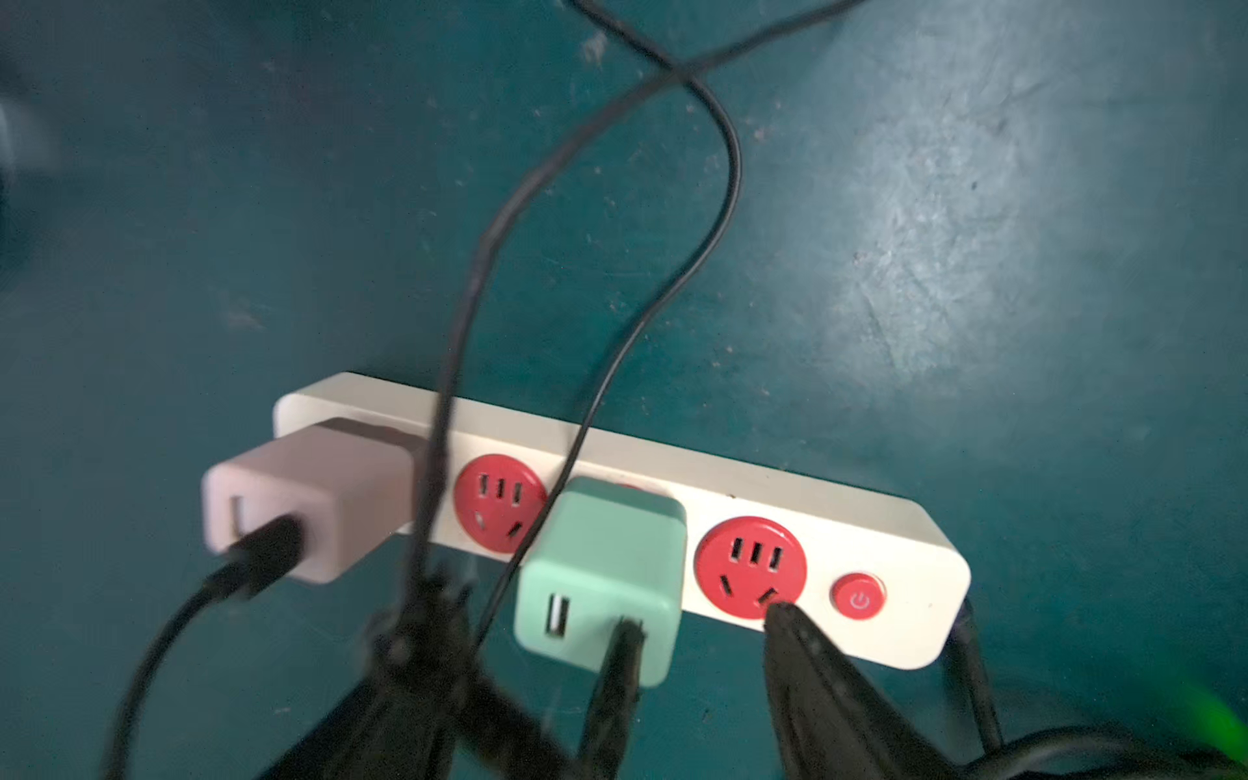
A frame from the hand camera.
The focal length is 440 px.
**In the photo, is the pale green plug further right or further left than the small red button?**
left

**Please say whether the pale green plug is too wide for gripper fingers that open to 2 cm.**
yes

